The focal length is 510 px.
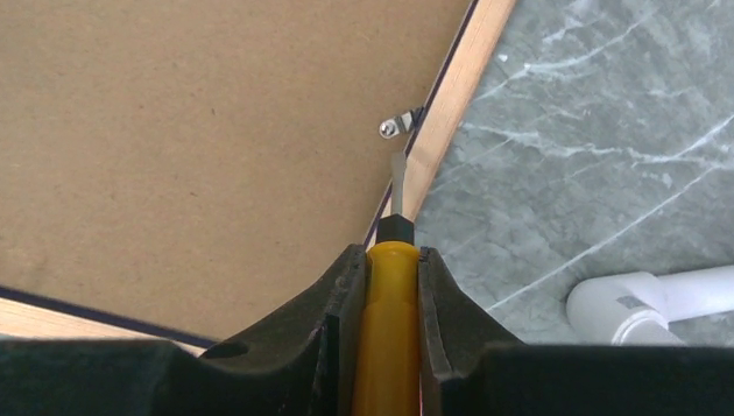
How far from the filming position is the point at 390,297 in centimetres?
12.5

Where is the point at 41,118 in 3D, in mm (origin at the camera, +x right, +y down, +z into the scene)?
(-120, -33, 196)

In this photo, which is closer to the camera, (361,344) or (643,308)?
(361,344)

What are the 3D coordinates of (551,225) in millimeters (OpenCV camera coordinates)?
(98, 9, 260)

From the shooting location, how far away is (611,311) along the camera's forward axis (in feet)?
0.77

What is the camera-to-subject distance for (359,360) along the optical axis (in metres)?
0.10

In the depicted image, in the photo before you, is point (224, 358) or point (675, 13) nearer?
point (224, 358)

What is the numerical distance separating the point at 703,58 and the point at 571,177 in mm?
95

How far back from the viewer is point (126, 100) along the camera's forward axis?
19.9 cm

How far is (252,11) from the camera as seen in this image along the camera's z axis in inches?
7.78

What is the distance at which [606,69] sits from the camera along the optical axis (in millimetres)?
241

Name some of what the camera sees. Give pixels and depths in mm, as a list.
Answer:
- blade [399,178]: 185 mm
- small metal clip [401,125]: 221 mm
- screwdriver [387,359]: 111 mm

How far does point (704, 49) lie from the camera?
0.811ft

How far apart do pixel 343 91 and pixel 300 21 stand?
32 mm

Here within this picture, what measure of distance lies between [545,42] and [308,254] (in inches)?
5.86

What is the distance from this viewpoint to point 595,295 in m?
0.25

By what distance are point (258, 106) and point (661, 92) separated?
7.99 inches

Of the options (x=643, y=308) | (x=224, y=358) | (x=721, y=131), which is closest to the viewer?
(x=224, y=358)
